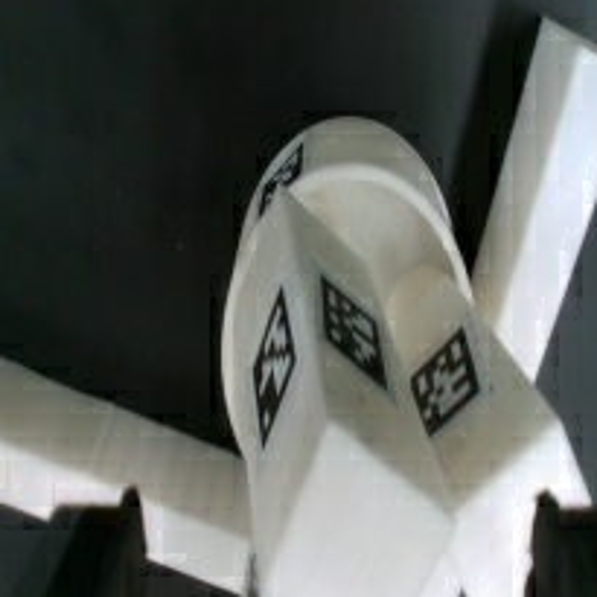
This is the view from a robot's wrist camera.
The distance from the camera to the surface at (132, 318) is 10 inches.
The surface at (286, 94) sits 8 inches from the camera.
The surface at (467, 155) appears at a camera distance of 8 inches.
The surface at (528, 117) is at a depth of 7 inches.
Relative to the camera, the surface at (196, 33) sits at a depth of 8 inches.
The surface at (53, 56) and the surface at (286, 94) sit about 4 inches from each other.
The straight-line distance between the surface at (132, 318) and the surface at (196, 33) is 4 inches.
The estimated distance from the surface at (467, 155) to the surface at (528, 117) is 1 inch.
